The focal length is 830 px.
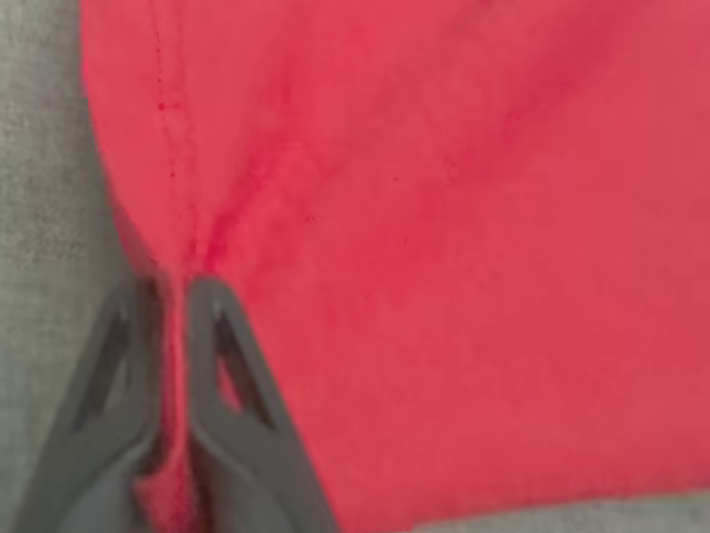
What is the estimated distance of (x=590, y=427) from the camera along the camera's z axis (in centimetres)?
15.9

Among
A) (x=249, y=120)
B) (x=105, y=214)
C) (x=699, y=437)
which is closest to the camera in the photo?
(x=105, y=214)

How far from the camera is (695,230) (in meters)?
0.198

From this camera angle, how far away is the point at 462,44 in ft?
0.604

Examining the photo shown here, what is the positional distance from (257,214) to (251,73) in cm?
3.1

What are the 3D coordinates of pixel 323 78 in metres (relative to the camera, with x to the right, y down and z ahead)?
(-0.006, -0.037, 0.165)

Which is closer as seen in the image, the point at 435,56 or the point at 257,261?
the point at 257,261

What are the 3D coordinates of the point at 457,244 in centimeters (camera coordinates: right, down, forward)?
(1.9, -0.4, 16.4)

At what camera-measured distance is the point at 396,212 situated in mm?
157

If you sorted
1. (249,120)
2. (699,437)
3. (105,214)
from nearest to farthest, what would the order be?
(105,214) < (249,120) < (699,437)

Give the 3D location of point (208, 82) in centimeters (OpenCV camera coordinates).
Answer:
(-2.7, -3.4, 14.8)

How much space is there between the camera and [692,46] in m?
0.229

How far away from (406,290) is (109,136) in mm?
59

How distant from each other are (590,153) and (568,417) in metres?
0.064

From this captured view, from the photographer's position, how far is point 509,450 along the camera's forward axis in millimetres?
148

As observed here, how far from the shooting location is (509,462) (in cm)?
14.7

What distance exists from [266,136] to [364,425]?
5.4 centimetres

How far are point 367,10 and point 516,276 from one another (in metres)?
0.064

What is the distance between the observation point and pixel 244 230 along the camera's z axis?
13.7 centimetres

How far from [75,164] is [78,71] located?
0.019 m

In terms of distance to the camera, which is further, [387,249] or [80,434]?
[387,249]

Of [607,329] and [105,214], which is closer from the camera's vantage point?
[105,214]

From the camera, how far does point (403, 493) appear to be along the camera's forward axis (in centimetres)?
13.4
